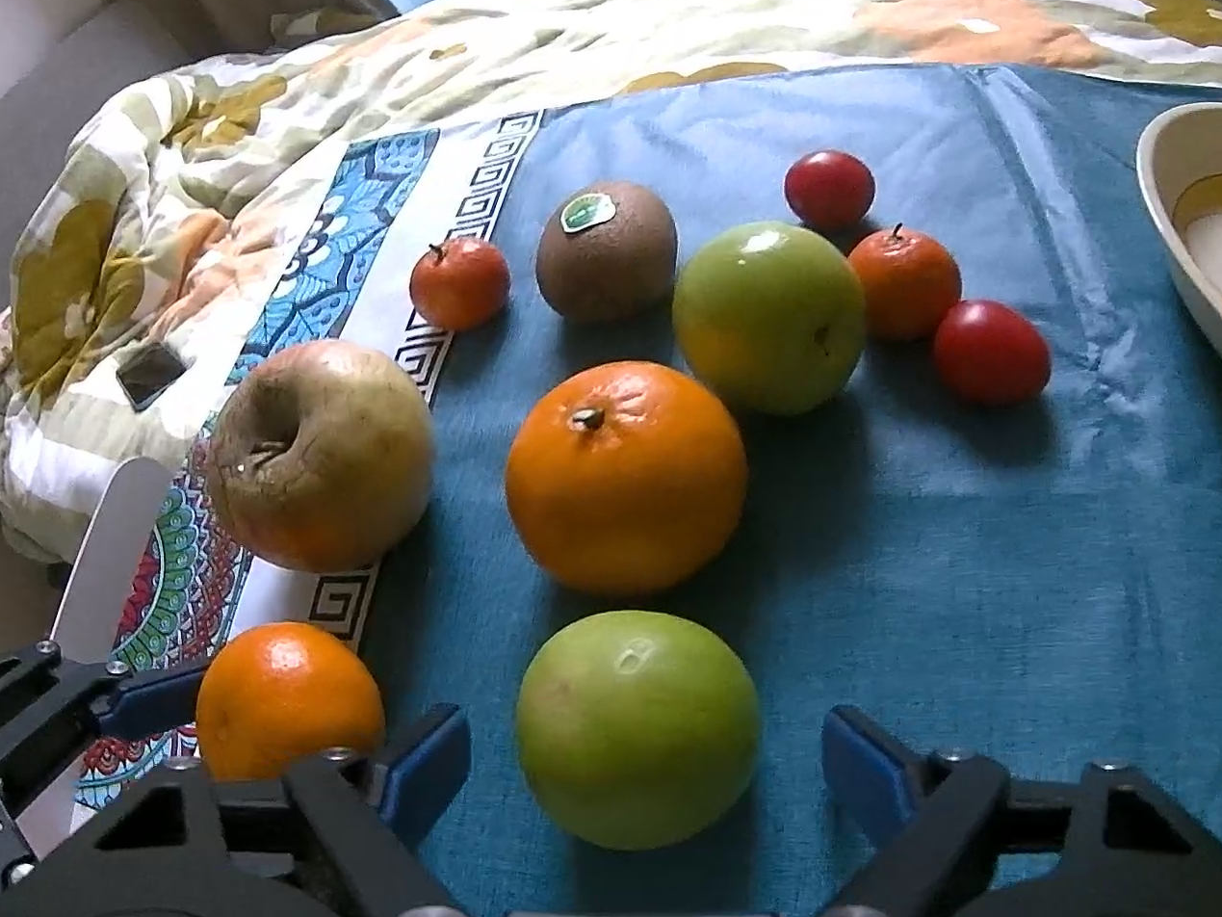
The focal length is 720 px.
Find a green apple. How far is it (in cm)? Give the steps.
Location: (638, 713)
Opposite edges: (516, 730), (759, 730)
Apparent size = 759 − 516 = 243 px
Physical size ≈ 4.7 cm
Depth = focal length × physical size ÷ apparent size = 720 × 4.7 ÷ 243 = 13.9 cm
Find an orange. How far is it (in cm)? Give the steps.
Location: (628, 469)
Opposite edges: (506, 478), (746, 478)
Apparent size = 746 − 506 = 240 px
Physical size ≈ 5.9 cm
Depth = focal length × physical size ÷ apparent size = 720 × 5.9 ÷ 240 = 17.7 cm
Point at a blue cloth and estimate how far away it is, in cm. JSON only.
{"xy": [1125, 565], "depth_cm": 16.0}
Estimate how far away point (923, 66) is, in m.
0.281
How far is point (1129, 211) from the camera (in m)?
0.210
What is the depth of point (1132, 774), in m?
0.077
